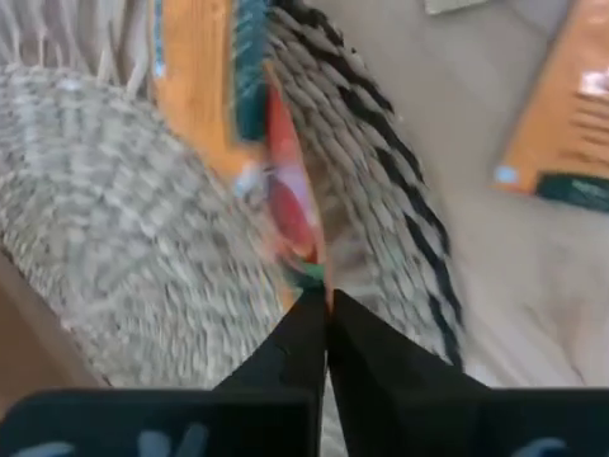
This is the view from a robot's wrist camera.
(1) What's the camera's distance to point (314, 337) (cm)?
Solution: 7.7 cm
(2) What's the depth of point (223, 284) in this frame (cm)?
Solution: 17.3 cm
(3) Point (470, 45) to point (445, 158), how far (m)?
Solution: 0.032 m
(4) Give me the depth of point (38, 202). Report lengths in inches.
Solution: 7.6 in
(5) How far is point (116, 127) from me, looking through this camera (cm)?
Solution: 16.2 cm
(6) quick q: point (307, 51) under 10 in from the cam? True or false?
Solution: true
